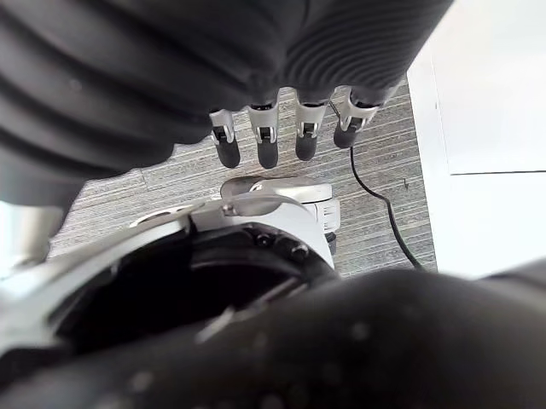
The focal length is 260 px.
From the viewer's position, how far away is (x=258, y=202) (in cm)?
12.4

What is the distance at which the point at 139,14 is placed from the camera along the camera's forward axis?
0.033 m

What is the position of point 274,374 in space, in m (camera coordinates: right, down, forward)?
(0.002, 0.034, 0.054)

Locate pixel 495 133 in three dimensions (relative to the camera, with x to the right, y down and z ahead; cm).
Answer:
(38.3, -13.6, 42.7)

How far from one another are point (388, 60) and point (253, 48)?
1.48 inches

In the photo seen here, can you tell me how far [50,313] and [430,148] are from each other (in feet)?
2.323

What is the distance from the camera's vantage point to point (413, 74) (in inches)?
23.38

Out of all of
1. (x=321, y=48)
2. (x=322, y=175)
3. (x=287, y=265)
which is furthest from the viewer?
(x=322, y=175)

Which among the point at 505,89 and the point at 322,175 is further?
the point at 322,175

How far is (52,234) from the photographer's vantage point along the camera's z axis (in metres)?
0.089

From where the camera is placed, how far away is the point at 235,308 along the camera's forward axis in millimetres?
96

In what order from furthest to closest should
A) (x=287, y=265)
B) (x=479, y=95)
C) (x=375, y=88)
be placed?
(x=479, y=95) > (x=287, y=265) > (x=375, y=88)

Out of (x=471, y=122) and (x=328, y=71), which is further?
(x=471, y=122)

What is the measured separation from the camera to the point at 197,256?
100 millimetres

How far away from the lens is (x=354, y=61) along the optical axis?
61mm

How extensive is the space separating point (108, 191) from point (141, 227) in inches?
26.16

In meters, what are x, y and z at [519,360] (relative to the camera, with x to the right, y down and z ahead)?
(0.052, 0.030, 0.051)

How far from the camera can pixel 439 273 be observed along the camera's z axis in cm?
7.3

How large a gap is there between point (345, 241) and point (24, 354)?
677 mm

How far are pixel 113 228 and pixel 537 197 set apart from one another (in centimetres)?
86.0

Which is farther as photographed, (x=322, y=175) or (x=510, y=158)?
(x=322, y=175)

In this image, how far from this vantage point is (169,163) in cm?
64.9

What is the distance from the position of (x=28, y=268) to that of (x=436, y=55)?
68.9 cm
